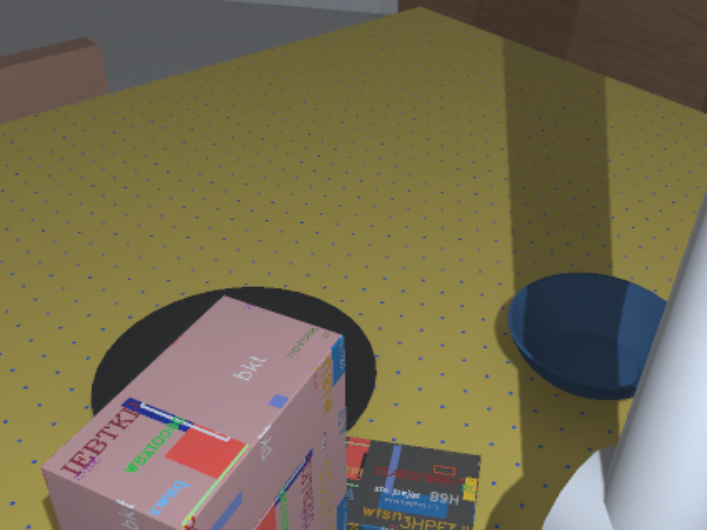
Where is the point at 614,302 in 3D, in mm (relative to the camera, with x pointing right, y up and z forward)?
(193, -28, 603)

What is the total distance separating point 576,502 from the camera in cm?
33.5

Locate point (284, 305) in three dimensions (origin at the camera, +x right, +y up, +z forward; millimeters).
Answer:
(-51, -30, 621)

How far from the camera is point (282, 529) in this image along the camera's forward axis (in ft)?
1.178

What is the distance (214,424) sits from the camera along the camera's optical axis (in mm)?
320

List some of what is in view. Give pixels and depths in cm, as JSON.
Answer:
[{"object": "bowl", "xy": [586, 332], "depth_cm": 60.4}, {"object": "box", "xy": [411, 500], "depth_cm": 46.1}]

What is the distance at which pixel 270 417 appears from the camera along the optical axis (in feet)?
1.058

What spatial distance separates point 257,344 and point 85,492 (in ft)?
0.298

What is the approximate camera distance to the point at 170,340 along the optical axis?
0.596m

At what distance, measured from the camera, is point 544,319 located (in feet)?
1.972

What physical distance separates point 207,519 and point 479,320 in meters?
0.362

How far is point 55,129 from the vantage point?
2.902 feet

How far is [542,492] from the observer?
19.37 inches
